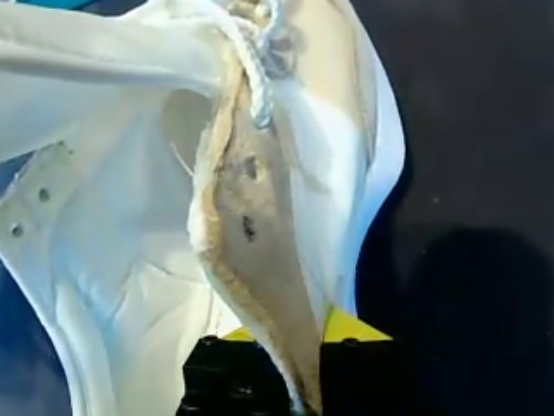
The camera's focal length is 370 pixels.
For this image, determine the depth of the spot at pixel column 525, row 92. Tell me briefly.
About 15.1 centimetres.
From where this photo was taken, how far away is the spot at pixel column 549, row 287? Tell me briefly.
I'd say 13.1 centimetres.
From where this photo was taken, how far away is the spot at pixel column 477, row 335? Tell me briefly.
Somewhere near 14.2 centimetres.
